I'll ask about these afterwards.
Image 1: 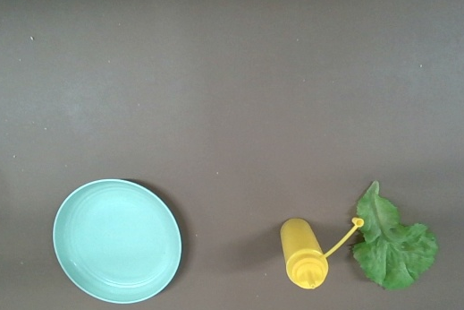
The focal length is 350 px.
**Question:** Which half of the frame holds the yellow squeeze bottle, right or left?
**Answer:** right

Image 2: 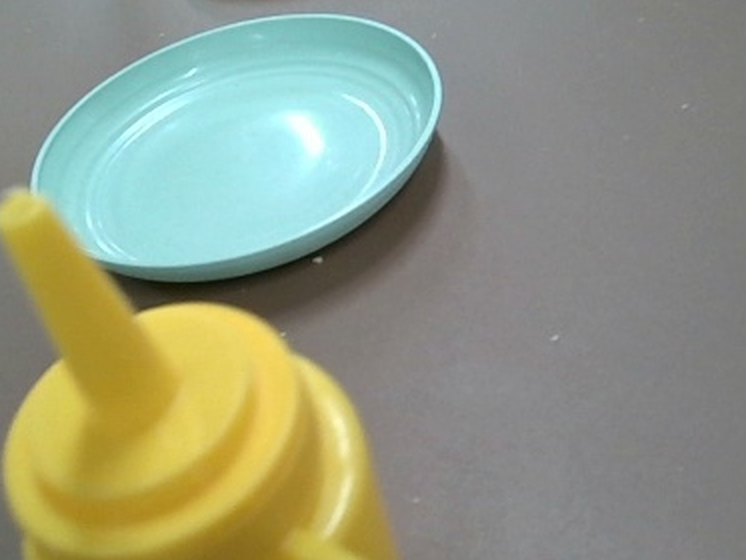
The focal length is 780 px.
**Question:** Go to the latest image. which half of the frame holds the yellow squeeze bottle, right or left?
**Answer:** left

